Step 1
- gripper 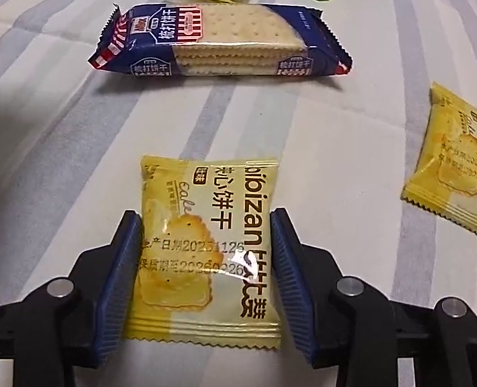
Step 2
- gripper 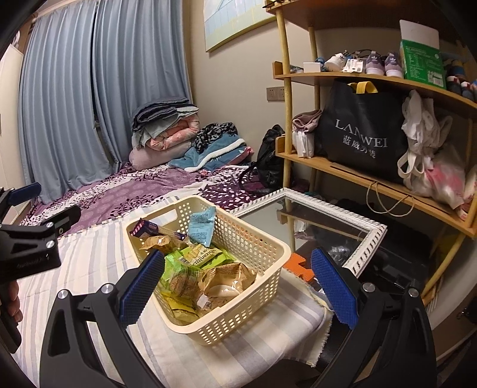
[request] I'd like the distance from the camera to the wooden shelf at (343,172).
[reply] 51 centimetres.
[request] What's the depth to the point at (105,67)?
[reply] That's 100 centimetres.
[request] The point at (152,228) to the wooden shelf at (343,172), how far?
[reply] Looks like 55 centimetres.
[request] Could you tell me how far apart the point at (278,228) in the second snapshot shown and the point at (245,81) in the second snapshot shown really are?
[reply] Roughly 108 centimetres.
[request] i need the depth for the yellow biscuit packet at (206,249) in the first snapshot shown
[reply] The yellow biscuit packet at (206,249) in the first snapshot shown sits about 12 centimetres away.
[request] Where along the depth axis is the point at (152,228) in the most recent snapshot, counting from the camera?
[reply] It's about 34 centimetres away.
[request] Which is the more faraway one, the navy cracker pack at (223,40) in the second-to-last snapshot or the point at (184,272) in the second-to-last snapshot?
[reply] That's the navy cracker pack at (223,40) in the second-to-last snapshot.
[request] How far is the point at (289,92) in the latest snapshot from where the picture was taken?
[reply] 57 centimetres, roughly.
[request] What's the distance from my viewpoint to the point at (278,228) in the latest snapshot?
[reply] I'd say 49 centimetres.
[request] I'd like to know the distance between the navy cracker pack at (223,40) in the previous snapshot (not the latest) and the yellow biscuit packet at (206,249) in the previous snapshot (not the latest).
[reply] Somewhere around 10 centimetres.
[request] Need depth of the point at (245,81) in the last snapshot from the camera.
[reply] Close to 110 centimetres.
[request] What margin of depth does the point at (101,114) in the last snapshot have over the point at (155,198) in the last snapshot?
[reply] Roughly 21 centimetres.
